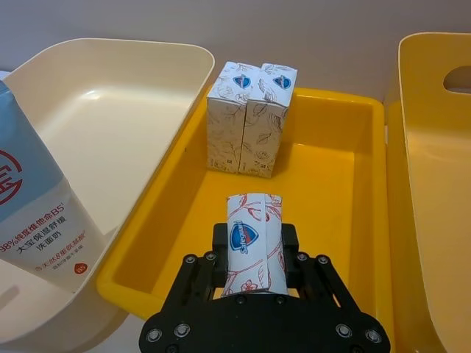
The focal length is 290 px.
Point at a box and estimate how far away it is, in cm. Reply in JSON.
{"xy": [270, 97], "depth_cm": 24.0}
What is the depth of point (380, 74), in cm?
31.8
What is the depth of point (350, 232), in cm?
26.9
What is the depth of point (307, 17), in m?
0.297
